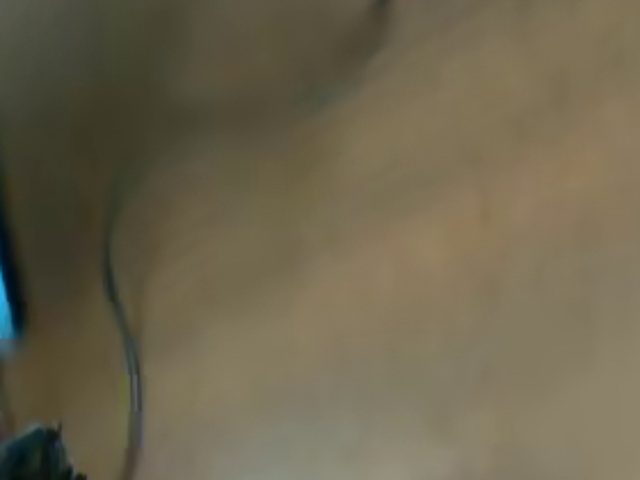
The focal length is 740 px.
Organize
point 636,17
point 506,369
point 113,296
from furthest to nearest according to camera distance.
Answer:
point 113,296
point 506,369
point 636,17

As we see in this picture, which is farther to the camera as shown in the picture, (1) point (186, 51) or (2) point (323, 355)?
(1) point (186, 51)

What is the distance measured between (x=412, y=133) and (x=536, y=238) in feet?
0.263

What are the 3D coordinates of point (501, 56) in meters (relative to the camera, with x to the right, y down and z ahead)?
(0.087, -0.087, 0.340)

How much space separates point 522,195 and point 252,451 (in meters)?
0.198

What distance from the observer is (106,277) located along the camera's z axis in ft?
1.488

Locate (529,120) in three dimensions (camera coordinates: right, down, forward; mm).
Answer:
(98, -56, 335)

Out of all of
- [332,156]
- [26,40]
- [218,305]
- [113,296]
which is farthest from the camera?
[26,40]

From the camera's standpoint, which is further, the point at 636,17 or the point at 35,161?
the point at 35,161

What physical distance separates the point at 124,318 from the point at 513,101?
0.253 m

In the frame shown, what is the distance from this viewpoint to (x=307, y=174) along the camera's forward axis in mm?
391

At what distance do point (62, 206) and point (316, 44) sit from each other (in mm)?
189

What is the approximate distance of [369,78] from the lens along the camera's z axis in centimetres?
37.3

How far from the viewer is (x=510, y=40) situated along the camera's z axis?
0.338 meters

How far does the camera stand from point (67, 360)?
18.43 inches

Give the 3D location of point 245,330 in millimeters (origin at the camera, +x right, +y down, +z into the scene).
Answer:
(-37, 48, 410)

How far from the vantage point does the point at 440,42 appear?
13.98 inches

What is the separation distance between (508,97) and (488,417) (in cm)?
15.2

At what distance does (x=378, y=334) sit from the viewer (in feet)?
1.225

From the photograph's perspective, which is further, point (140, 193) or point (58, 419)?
point (58, 419)

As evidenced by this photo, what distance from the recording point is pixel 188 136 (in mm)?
425

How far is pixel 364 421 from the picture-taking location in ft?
1.240

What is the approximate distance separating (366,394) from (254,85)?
17.3 cm
